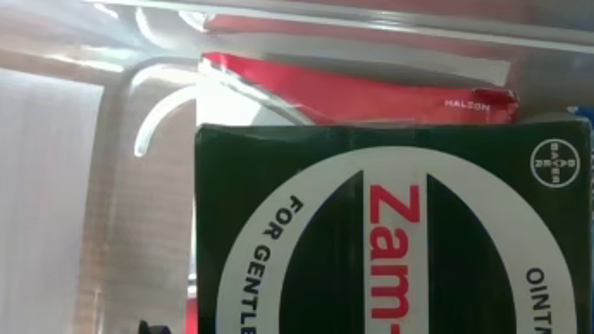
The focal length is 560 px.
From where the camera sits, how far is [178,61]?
0.547ft

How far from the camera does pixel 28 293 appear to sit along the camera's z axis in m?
0.151

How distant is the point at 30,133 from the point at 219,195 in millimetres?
80

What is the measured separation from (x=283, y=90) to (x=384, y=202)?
46mm

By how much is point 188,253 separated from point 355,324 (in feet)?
0.312

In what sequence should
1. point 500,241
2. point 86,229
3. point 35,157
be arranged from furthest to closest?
point 86,229
point 35,157
point 500,241

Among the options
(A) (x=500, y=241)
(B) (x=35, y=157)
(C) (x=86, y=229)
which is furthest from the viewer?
(C) (x=86, y=229)

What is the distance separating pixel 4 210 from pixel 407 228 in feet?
0.334

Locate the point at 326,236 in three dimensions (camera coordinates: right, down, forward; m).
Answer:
(0.005, 0.010, 0.083)

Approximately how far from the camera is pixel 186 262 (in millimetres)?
169

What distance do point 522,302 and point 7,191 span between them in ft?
0.387

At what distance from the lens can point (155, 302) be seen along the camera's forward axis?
0.173 meters

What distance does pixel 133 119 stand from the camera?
6.80 inches

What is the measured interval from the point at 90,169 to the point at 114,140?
0.035 ft

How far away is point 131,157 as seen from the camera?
17.4 centimetres

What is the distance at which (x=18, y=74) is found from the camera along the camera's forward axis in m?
0.138

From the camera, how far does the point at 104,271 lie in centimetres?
17.8

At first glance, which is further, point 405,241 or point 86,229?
point 86,229

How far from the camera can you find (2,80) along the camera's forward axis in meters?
0.134

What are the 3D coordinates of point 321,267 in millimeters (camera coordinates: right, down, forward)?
(4, 15, 83)

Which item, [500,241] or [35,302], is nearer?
[500,241]

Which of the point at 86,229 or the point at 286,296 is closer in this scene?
the point at 286,296

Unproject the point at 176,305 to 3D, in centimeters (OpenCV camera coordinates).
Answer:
(-3.5, 4.1, 17.1)
